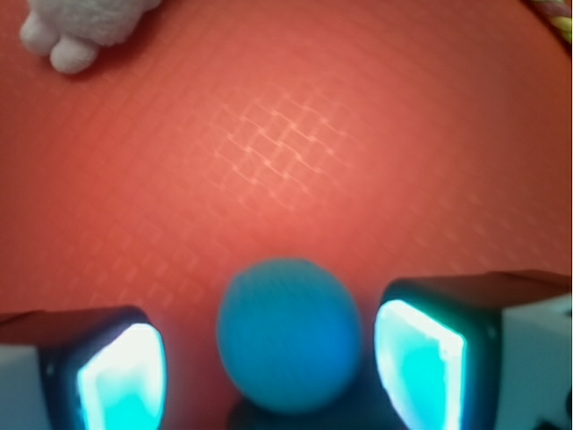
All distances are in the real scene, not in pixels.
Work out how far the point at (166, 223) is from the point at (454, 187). Looks like 10.7 centimeters.
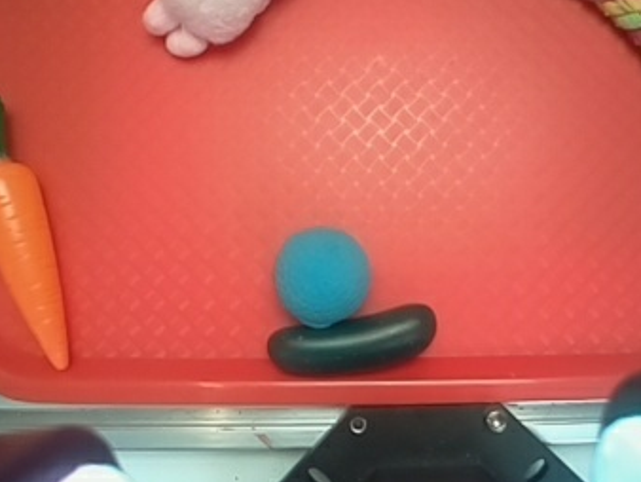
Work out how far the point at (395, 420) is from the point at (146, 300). Looks like 12.2 centimeters.
